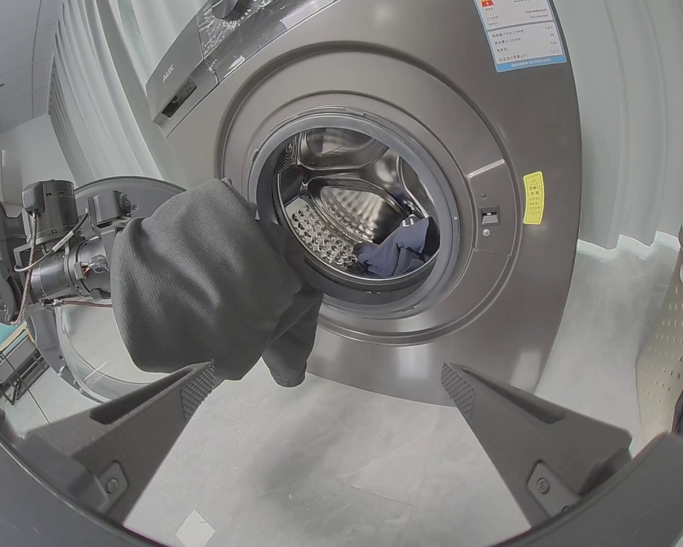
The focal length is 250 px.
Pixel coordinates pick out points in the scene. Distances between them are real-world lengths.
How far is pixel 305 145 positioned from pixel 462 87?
0.506m

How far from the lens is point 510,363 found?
34.8cm

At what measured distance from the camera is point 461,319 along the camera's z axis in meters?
0.338

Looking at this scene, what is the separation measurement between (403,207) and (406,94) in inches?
15.17

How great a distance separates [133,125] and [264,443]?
161.3 cm

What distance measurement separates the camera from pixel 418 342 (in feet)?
1.334

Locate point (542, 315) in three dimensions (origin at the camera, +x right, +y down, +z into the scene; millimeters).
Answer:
(264, 62, 274)

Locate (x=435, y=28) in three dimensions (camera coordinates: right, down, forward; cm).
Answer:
(8.6, -20.5, 14.0)

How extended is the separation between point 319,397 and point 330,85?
0.702 meters

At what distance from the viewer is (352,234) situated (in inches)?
27.66

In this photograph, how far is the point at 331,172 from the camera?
0.604m

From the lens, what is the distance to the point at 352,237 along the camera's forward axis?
2.303 ft

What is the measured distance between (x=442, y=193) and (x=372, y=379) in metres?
0.458

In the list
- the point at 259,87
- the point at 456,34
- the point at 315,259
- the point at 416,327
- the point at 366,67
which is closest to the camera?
the point at 456,34

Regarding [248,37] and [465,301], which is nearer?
[248,37]

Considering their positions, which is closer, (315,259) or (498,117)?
(498,117)

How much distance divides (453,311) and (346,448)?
1.372ft

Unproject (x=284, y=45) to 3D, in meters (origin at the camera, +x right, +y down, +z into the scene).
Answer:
(-0.058, -0.243, 0.191)

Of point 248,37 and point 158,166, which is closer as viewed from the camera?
point 248,37

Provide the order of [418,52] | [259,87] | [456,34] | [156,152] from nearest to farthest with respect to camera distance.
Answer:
[456,34]
[418,52]
[259,87]
[156,152]

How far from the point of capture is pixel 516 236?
23.3 centimetres

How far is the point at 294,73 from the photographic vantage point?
218mm

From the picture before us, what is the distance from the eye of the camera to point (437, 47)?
151mm
